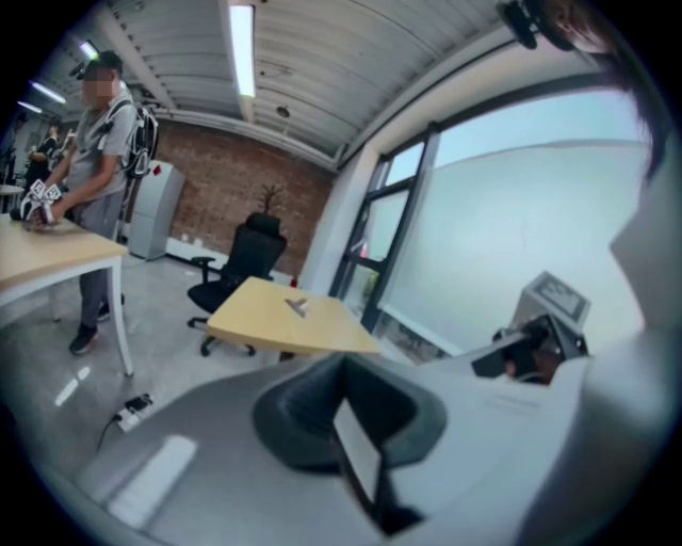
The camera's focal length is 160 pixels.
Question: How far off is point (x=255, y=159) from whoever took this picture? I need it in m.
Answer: 2.35 m

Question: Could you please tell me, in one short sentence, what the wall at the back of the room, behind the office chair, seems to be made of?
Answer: It seems to be made of reddish-brown bricks.

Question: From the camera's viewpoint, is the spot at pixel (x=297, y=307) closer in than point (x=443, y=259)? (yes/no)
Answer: yes

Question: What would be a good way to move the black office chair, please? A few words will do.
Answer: Roll it gently by its backrest.

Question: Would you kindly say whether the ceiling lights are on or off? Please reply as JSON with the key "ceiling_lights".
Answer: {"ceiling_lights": "on"}

